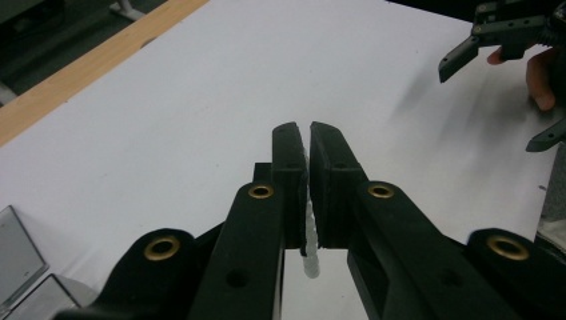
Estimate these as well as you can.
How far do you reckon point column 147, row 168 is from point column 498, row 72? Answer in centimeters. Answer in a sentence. From point column 147, row 168 to point column 498, row 72 it is 42.0cm.
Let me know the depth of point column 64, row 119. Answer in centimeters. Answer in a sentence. Point column 64, row 119 has a depth from the camera of 34.8cm.
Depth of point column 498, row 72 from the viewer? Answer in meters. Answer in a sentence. The camera is separated from point column 498, row 72 by 0.346m.
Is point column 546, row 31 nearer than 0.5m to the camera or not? yes
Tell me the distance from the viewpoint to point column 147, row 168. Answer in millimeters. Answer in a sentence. Point column 147, row 168 has a depth from the camera of 304mm.
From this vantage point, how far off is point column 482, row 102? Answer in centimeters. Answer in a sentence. Measured from the camera, point column 482, row 102 is 32.2cm away.
